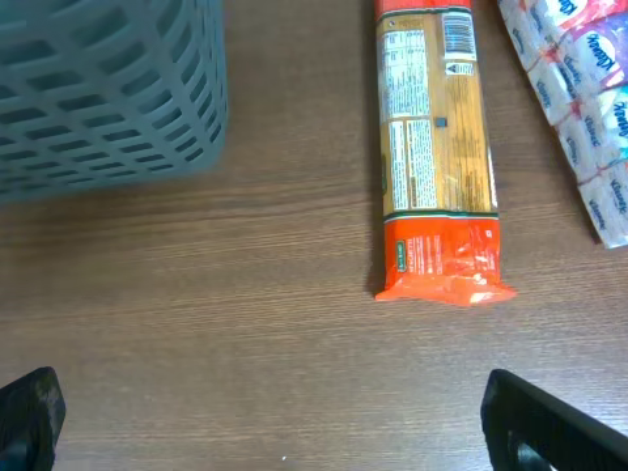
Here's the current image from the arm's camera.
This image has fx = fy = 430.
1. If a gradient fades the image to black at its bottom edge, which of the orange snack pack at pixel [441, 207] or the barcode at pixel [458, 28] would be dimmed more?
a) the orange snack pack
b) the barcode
a
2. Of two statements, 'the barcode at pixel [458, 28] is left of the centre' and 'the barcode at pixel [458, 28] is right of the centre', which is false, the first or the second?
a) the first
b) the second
a
